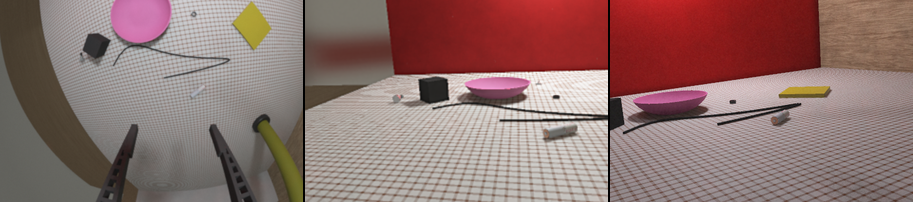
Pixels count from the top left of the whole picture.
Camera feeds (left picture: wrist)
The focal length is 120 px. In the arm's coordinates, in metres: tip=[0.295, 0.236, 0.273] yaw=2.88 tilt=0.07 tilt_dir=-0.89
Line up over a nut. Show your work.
Nut: at (194, 12)
Spot straight below the gripper: (174, 65)
Gap right in the picture ≈ 0.049 m
Gap up in the picture ≈ 0.146 m
Picture right, in the arm's axes = (cos(yaw), sin(yaw)) = (cos(2.88), sin(2.88)) = (-0.966, 0.259)
Picture up, in the arm's axes = (-sin(yaw), cos(yaw)) = (-0.259, -0.966)
Move = gap right × picture right + gap up × picture up = 0.049 × (-0.966, 0.259) + 0.146 × (-0.259, -0.966) = (-0.085, -0.128) m
New position = tip + move = (0.295, 0.236) + (-0.085, -0.128) = (0.210, 0.108) m
Distance to move = √((-0.085)² + (-0.128)²) = 0.154 m
Lined up already (within 0.02 m)? 0.154 ≥ 0.02, so no
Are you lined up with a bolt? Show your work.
Bolt: at (81, 57)
Spot straight below the gripper: (174, 65)
Gap right in the picture ≈ -0.289 m
Gap up in the picture ≈ 0.033 m
Picture right, in the arm's axes = (cos(yaw), sin(yaw)) = (cos(2.88), sin(2.88)) = (-0.966, 0.259)
Picture up, in the arm's axes = (-sin(yaw), cos(yaw)) = (-0.259, -0.966)
Move = gap right × picture right + gap up × picture up = -0.289 × (-0.966, 0.259) + 0.033 × (-0.259, -0.966) = (0.271, -0.107) m
New position = tip + move = (0.295, 0.236) + (0.271, -0.107) = (0.566, 0.129) m
Distance to move = √(0.271² + (-0.107)²) = 0.291 m
Lined up (within 0.02 m)? 0.291 ≥ 0.02, so no
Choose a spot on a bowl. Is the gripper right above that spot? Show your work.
Bowl: at (141, 13)
Spot straight below the gripper: (174, 65)
Gap right in the picture ≈ -0.087 m
Gap up in the picture ≈ 0.142 m
Picture right, in the arm's axes = (cos(yaw), sin(yaw)) = (cos(2.88), sin(2.88)) = (-0.966, 0.259)
Picture up, in the arm's axes = (-sin(yaw), cos(yaw)) = (-0.259, -0.966)
Move = gap right × picture right + gap up × picture up = -0.087 × (-0.966, 0.259) + 0.142 × (-0.259, -0.966) = (0.047, -0.160) m
New position = tip + move = (0.295, 0.236) + (0.047, -0.160) = (0.342, 0.076) m
Distance to move = √(0.047² + (-0.160)²) = 0.167 m
Lined up (within 0.02 m)? 0.167 ≥ 0.02, so no
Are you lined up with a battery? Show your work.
Battery: at (198, 90)
Spot straight below the gripper: (174, 65)
Gap right in the picture ≈ 0.073 m
Gap up in the picture ≈ -0.068 m
Picture right, in the arm's axes = (cos(yaw), sin(yaw)) = (cos(2.88), sin(2.88)) = (-0.966, 0.259)
Picture up, in the arm's axes = (-sin(yaw), cos(yaw)) = (-0.259, -0.966)
Move = gap right × picture right + gap up × picture up = 0.073 × (-0.966, 0.259) + (-0.068) × (-0.259, -0.966) = (-0.053, 0.085) m
New position = tip + move = (0.295, 0.236) + (-0.053, 0.085) = (0.242, 0.321) m
Distance to move = √((-0.053)² + 0.085²) = 0.100 m
Lined up (within 0.02 m)? 0.100 ≥ 0.02, so no
